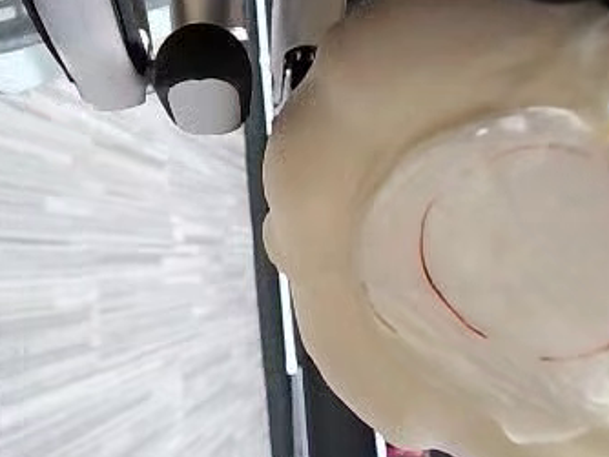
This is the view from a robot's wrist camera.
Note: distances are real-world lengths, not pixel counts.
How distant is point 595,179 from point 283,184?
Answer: About 4.3 cm
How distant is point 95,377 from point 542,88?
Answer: About 91.3 cm
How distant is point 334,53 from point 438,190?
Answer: About 2.6 cm
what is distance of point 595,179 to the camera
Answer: About 6.8 cm
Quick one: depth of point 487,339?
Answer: About 8.0 cm
